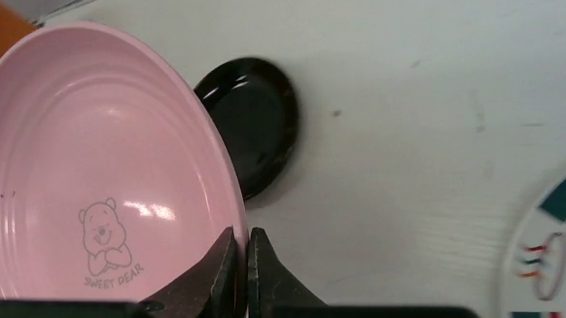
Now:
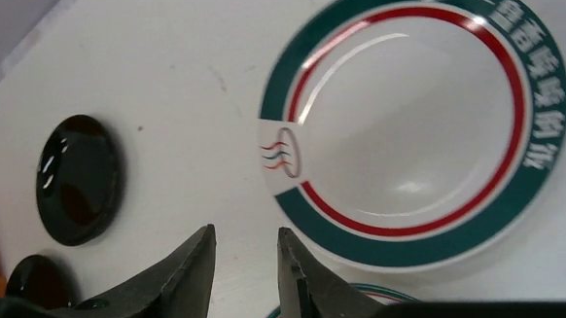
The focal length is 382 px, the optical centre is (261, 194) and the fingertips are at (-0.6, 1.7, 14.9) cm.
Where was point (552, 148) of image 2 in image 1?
out of view
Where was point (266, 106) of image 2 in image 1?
[554, 199]
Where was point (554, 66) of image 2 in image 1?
out of view
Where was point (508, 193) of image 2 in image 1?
out of view
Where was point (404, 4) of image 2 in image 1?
out of view
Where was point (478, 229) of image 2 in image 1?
out of view
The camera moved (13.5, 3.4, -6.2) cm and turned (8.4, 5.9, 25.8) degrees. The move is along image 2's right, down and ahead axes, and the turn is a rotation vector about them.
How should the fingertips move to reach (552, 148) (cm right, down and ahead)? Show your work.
In image 1: out of view, so can't triangulate
Estimated depth ≈ 20.7 cm
Right of the camera ≈ 16.0 cm
Down from the camera ≈ -2.5 cm
Offset = (right, down, depth) - fingertips = (16.0, -2.5, 20.7) - (-0.6, 1.7, 14.9) = (16.6, -4.2, 5.8) cm
Between the fingers? no
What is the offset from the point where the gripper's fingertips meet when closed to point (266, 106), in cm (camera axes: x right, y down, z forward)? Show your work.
In image 1: (554, 199)
Lens distortion: small
Without the rotation = (554, 199) rotated by (-8.4, -5.9, -25.8) degrees = (482, 141)
Shift in x = 482 - 266 = 216 px
Pixels from centre = 482 - 261 = 221 px
Depth = (focal length × move right - pixels from centre × move ahead) / shift = (382 × 13.5 - 221 × (-6.2)) / 216 = (5157 - (-1370.2)) / 216 = 6527.2 / 216 = 30.2 cm
Right of the camera = (x - centre x) × depth / focal length = (266 - 261) × 30.2 / 382 = 0.4 cm
Down from the camera = (y - centre y) × depth / focal length = (106 - 194) × 30.2 / 382 = -7.0 cm
Offset = (right, down, depth) - fingertips = (0.4, -7.0, 30.2) - (-0.6, 1.7, 14.9) = (1.0, -8.7, 15.3) cm
Between the fingers? no
